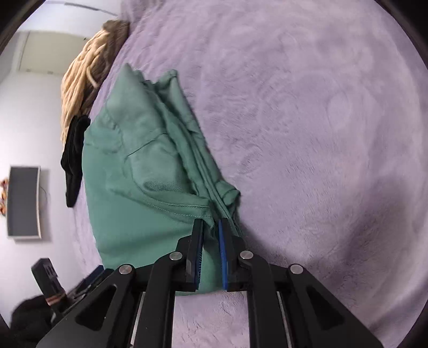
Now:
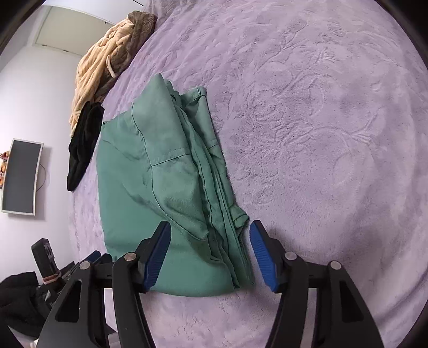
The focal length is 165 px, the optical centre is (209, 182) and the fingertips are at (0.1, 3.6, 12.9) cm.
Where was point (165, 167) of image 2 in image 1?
[143, 152]
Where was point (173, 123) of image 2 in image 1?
[145, 105]
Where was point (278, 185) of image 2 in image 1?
[264, 145]
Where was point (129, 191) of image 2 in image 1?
[111, 187]
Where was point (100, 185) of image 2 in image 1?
[86, 189]
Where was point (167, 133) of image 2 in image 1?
[141, 117]
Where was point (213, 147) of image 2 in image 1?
[189, 122]
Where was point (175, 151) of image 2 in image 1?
[150, 133]
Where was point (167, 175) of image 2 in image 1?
[146, 160]
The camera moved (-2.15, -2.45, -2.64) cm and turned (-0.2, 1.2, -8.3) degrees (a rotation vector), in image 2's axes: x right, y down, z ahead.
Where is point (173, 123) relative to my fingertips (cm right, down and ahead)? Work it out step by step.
Match in image 1: (145, 105)
Lens distortion: too large to triangulate
Estimated depth: about 17.4 cm
Right of the camera: about -4.0 cm
Down from the camera: about -6.7 cm
Offset = (right, down, depth) - fingertips = (-4.0, -6.7, 17.4) - (0.1, 3.6, 12.9) = (-4.1, -10.3, 4.5) cm
Would the fingertips close on that exact spot? no
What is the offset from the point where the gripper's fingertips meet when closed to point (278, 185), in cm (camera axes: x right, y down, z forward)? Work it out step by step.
Match in image 1: (264, 145)
Lens distortion: too large to triangulate
Estimated depth: about 13.9 cm
Right of the camera: about 6.2 cm
Down from the camera: about 0.3 cm
Offset = (right, down, depth) - fingertips = (6.2, 0.3, 13.9) - (0.1, 3.6, 12.9) = (6.1, -3.3, 1.0) cm
Would the fingertips close on that exact spot? no
